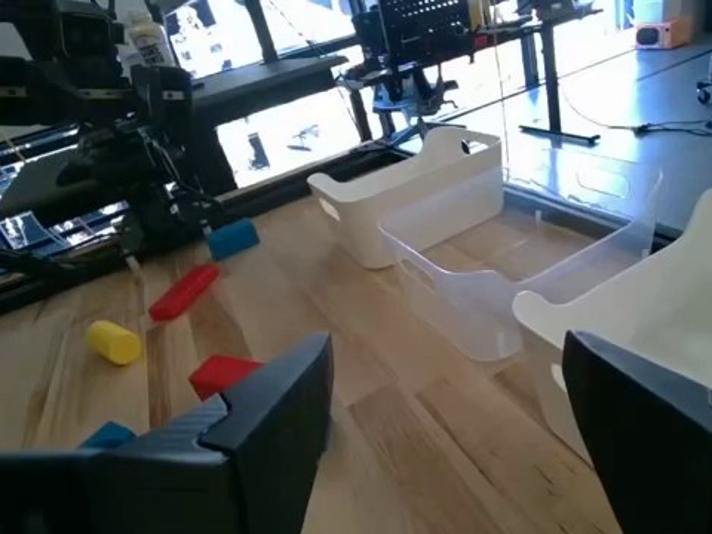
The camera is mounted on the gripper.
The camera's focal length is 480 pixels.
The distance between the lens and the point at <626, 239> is 33.1 cm.
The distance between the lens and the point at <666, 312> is 30.9 cm.
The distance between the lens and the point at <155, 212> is 69.9 cm.
